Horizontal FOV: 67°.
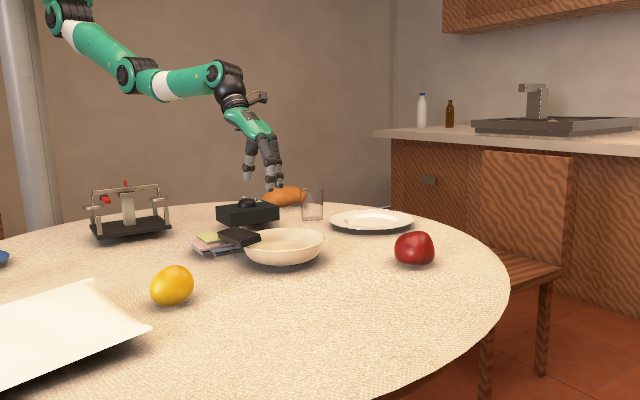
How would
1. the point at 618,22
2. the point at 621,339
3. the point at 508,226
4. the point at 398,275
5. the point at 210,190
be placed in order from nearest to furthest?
the point at 398,275 < the point at 508,226 < the point at 621,339 < the point at 618,22 < the point at 210,190

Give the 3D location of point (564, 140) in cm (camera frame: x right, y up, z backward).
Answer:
(128.6, 31.3, -253.4)

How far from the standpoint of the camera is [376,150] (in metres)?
5.060

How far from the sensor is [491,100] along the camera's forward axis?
4.020 metres

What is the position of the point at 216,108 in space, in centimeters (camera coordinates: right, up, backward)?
(-87.6, 77.5, -408.1)

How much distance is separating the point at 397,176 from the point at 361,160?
43.70 inches

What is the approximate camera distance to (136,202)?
3.856 meters

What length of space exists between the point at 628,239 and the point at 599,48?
4.875ft

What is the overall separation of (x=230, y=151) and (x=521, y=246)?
279.0cm

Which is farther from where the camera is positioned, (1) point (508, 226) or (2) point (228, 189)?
(2) point (228, 189)

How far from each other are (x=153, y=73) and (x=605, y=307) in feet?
8.342

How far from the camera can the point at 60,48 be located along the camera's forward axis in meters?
3.416

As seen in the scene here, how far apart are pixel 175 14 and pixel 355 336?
3648mm

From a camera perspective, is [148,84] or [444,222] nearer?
[148,84]

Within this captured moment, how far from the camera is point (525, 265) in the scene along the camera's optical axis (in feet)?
6.317

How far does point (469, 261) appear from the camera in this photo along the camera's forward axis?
112.2 centimetres

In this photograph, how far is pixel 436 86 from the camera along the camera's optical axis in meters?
4.521

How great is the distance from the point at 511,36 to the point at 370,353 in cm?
370.3

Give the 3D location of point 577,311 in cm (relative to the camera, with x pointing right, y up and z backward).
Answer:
(137.5, -59.5, -257.4)

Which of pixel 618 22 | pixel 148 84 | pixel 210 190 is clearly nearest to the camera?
pixel 148 84

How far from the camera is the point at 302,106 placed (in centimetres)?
451.4

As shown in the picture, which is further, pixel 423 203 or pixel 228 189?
pixel 228 189

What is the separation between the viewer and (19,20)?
1573mm
